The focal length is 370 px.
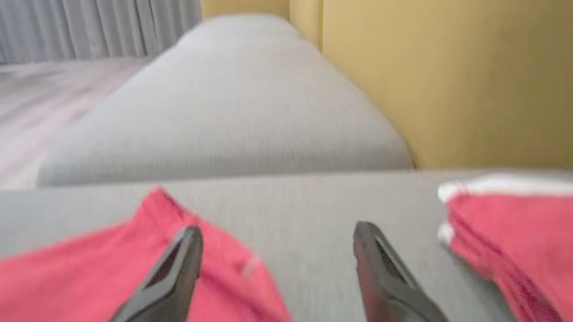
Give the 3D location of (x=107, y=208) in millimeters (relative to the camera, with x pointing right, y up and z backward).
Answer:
(-146, -39, -298)

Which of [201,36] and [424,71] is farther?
[201,36]

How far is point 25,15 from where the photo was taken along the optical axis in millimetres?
3302

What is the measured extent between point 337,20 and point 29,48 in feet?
11.017

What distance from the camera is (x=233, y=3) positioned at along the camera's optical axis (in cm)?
263.2

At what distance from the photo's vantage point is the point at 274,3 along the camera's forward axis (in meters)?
2.607

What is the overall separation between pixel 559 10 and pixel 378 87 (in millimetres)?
372

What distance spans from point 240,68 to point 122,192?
623mm

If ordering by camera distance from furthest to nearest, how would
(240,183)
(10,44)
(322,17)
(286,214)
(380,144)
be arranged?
(10,44)
(322,17)
(380,144)
(240,183)
(286,214)

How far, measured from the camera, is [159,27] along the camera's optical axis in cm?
346.2

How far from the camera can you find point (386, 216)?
11.13 inches

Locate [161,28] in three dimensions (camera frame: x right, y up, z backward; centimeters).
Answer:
(-111.5, 117.7, -346.3)

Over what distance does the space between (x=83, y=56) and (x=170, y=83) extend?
10.635ft

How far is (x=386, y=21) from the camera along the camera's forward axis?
0.747 metres

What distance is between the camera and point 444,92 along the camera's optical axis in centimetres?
52.6

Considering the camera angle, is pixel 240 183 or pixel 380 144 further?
pixel 380 144

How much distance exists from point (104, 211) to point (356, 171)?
0.346 m

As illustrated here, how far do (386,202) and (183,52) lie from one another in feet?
3.355

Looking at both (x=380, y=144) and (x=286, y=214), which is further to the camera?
(x=380, y=144)

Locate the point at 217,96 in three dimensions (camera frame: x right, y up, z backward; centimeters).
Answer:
(-12.1, 11.2, -67.4)

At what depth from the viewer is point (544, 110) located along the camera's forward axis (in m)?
0.461

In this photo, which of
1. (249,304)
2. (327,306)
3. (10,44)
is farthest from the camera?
(10,44)

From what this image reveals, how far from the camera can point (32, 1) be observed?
3.270 meters
